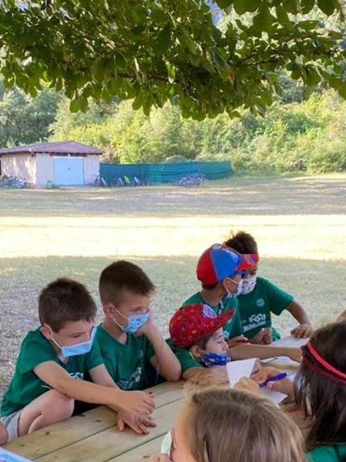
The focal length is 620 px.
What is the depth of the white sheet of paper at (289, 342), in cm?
383.4
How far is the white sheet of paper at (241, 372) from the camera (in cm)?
271.6
